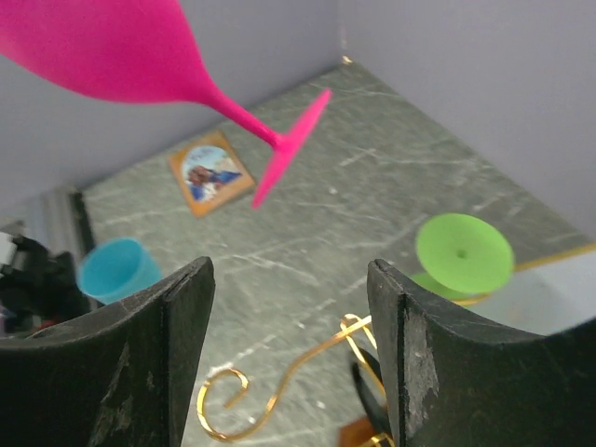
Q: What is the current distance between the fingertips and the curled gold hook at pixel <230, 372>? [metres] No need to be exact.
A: I estimate 0.43 metres.
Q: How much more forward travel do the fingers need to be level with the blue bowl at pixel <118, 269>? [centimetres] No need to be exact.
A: About 18 centimetres along the axis.
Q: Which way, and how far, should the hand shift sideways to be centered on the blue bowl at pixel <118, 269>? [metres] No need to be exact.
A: Around 0.25 metres to the left.
